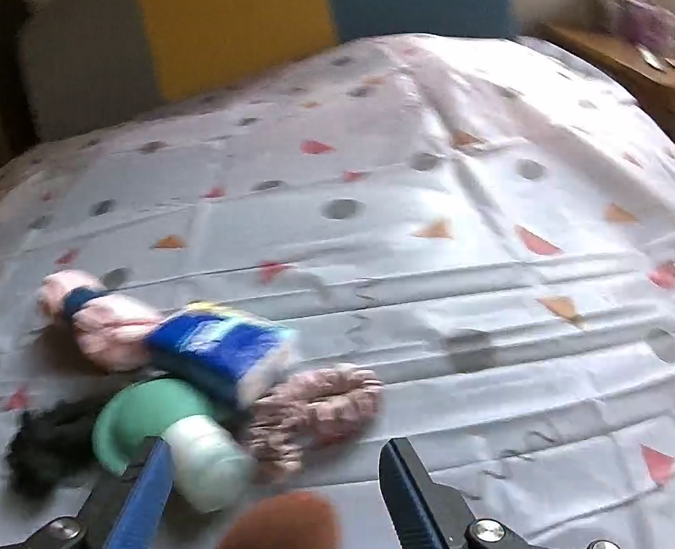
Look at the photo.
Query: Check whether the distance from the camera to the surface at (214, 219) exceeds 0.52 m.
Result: No.
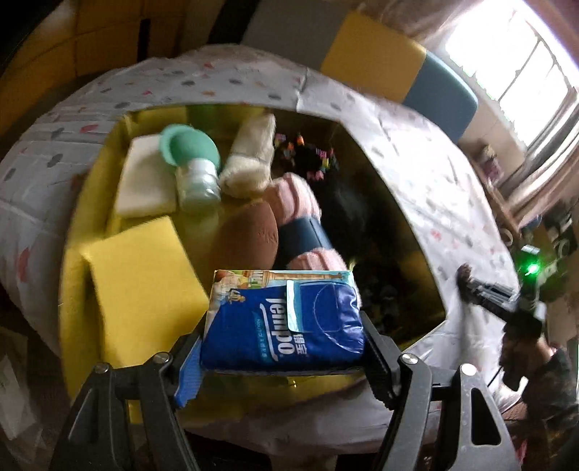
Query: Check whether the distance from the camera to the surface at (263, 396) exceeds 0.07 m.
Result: Yes.
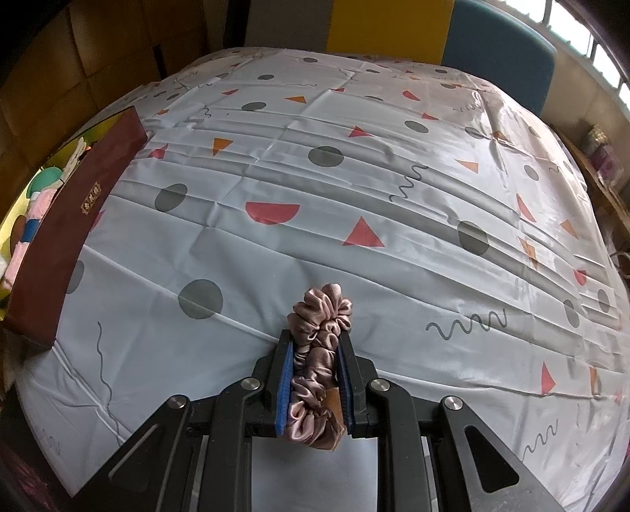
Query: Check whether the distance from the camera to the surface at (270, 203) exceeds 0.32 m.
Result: No.
